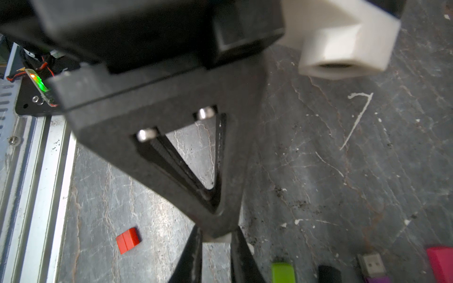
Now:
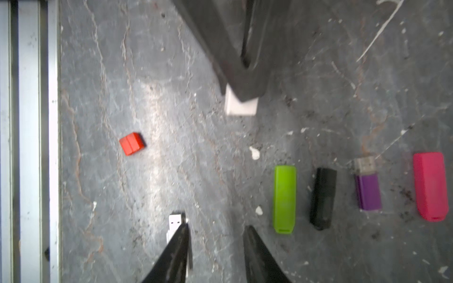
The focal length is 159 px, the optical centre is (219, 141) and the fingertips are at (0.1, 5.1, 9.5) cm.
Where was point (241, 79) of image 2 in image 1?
[210, 223]
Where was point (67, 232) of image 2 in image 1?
out of view
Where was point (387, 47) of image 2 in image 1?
[368, 135]
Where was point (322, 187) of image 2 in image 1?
out of view
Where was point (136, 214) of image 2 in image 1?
out of view
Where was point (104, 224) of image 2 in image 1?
out of view
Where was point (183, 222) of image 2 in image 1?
out of view
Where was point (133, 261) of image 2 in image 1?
out of view
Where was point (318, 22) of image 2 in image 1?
[297, 117]
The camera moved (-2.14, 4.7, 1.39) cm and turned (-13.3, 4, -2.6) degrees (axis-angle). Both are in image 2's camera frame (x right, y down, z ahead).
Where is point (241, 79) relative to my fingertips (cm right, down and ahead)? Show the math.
Same point in image 1: (210, 223)
Lens distortion: small, but non-square pixels can throw off triangulation
Estimated depth: about 8.1 cm
Right of the camera: about 1.1 cm
Down from the camera: about -3.0 cm
From the fingertips = (right, down, depth) - fingertips = (1.1, -3.0, 8.1) - (0.1, 5.1, 9.5) = (1.0, -8.1, -1.4) cm
Between the fingers? no
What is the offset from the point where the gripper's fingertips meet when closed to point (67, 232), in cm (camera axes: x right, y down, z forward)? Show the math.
Same point in image 1: out of view, so can't triangulate
Estimated depth: about 15.8 cm
Right of the camera: about -15.1 cm
Down from the camera: about 8.4 cm
From the fingertips = (right, down, depth) - fingertips = (-15.1, 8.4, 15.8) - (0.1, 5.1, 9.5) = (-15.2, 3.3, 6.3) cm
Between the fingers? no
